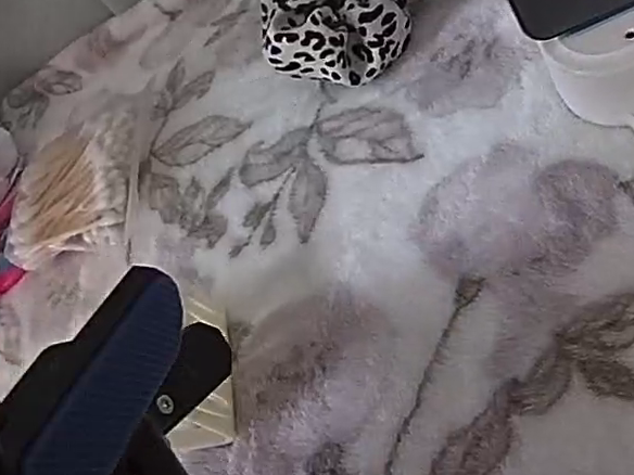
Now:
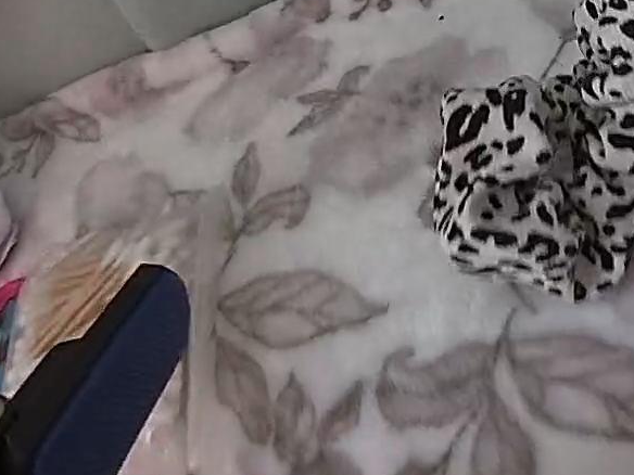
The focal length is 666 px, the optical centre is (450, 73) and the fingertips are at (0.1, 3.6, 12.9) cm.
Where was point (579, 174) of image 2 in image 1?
[342, 0]
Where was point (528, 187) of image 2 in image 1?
[309, 8]
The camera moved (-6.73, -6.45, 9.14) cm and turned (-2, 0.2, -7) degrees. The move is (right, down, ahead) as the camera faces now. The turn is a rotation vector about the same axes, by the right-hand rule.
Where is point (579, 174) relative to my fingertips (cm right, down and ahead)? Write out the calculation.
Same point in image 1: (342, 0)
Lens distortion: small
Without the rotation = (342, 0) rotated by (2, -0.2, 7) degrees = (350, -36)
Disparity in x = 350 - 579 = -229 px
Pixels from centre = 350 - 450 = -100 px
Depth = (focal length * move right - pixels from centre * move ahead) / disparity = (666 * (-6.73) - (-100) * 9.14) / (-229) = (-4482.18 - (-914)) / (-229) = -3568.18 / (-229) = 15.6 cm
Right of the camera = (x - centre x) * depth / focal length = (579 - 450) * 15.6 / 666 = 3.0 cm
Down from the camera = (y - centre y) * depth / focal length = (174 - 73) * 15.6 / 666 = 2.4 cm
Offset = (right, down, depth) - fingertips = (3.0, 2.4, 15.6) - (0.1, 3.6, 12.9) = (2.9, -1.2, 2.7) cm
Between the fingers? no
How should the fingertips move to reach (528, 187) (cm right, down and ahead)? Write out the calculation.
Same point in image 1: (309, 8)
Lens distortion: small
Without the rotation = (309, 8) rotated by (2, -0.2, 7) degrees = (316, -33)
Disparity in y = -33 - 187 = -220 px
Pixels from centre = -33 - 73 = -106 px
Depth = (focal length * move down - pixels from centre * move ahead) / disparity = (666 * (-6.45) - (-106) * 9.14) / (-220) = (-4295.7 - (-968.84)) / (-220) = -3326.86 / (-220) = 15.1 cm
Right of the camera = (x - centre x) * depth / focal length = (528 - 450) * 15.1 / 666 = 1.8 cm
Down from the camera = (y - centre y) * depth / focal length = (187 - 73) * 15.1 / 666 = 2.6 cm
Offset = (right, down, depth) - fingertips = (1.8, 2.6, 15.1) - (0.1, 3.6, 12.9) = (1.7, -1.0, 2.2) cm
Between the fingers? no
